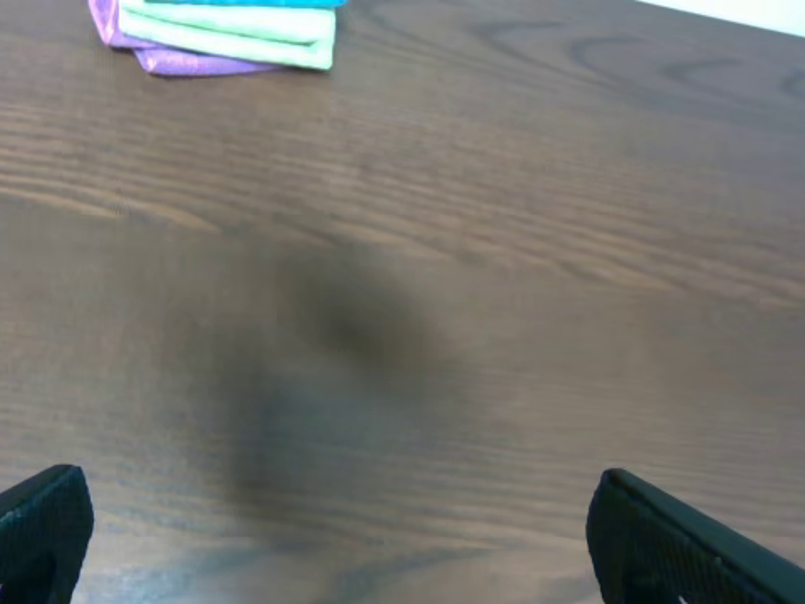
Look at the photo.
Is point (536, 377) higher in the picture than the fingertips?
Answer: Yes.
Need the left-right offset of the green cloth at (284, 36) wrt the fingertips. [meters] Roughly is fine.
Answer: Best guess: 0.04 m to the left.
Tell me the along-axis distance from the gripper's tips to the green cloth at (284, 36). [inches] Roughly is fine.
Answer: About 14 in along the axis.
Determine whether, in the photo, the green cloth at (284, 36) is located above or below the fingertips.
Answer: The green cloth at (284, 36) appears above the fingertips in the photo.
